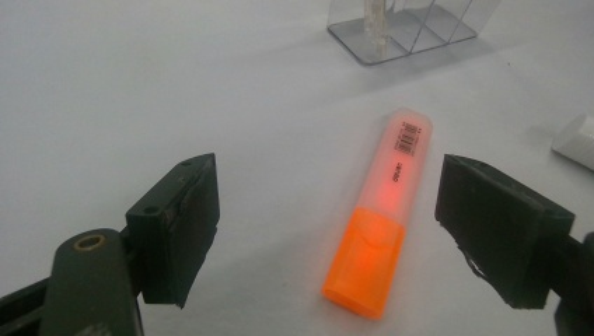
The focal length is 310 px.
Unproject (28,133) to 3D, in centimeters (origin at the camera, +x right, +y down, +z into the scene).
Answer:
(-14.3, -1.8, 16.1)

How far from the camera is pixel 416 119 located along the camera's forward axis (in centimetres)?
17.3

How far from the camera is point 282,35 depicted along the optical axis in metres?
0.24

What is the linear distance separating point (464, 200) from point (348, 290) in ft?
0.18

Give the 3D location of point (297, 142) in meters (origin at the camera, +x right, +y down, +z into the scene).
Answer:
(0.000, -0.015, 0.175)

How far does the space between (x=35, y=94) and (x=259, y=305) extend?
18.0 centimetres

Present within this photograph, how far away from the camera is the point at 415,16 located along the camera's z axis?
8.16 inches

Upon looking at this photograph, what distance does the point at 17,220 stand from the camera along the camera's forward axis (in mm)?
133

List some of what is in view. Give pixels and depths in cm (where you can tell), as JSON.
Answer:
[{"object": "clear plastic divided organizer", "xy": [412, 27]}, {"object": "orange highlighter", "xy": [378, 216], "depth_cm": 13.3}]

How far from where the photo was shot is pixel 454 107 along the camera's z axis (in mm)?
206

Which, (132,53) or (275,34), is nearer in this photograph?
(132,53)

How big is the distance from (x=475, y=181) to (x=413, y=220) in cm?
7.5

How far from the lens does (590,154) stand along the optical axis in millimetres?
173

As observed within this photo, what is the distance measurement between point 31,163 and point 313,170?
0.14 m

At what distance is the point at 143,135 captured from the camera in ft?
0.55

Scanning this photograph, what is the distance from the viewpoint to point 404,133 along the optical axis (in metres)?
0.17

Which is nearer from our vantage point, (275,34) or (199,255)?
(199,255)

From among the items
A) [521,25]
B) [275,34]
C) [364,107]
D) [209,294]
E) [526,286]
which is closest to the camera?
[526,286]
